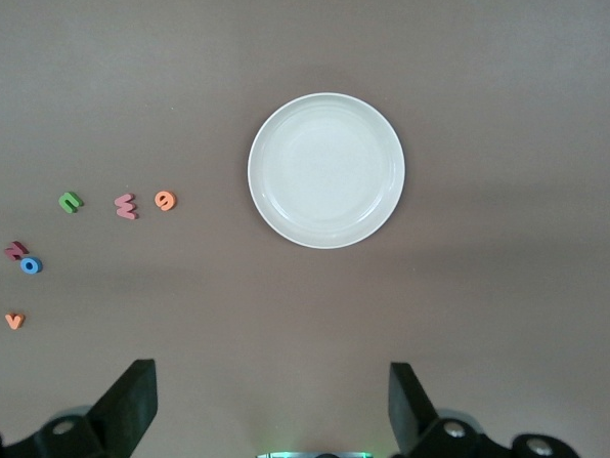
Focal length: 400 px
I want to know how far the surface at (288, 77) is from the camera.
493 millimetres
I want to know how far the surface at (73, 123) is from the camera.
515 millimetres
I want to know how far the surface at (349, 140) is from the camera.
509 millimetres
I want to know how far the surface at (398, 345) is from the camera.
603 millimetres
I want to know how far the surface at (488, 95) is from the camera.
493 millimetres
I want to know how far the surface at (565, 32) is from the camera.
470 millimetres
